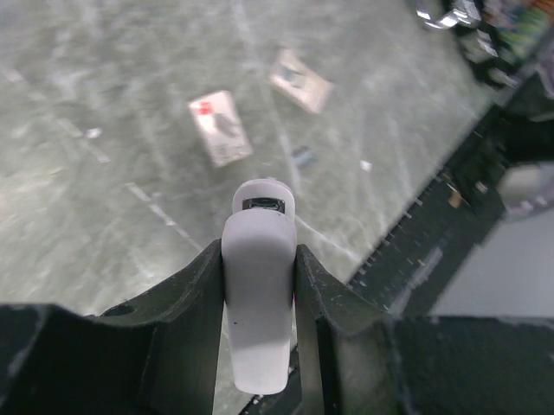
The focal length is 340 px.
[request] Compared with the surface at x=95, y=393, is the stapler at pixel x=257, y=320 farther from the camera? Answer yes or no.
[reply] Yes.
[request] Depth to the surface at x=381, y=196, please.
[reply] 14.0 inches.
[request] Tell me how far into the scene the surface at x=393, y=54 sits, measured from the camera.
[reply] 13.5 inches.
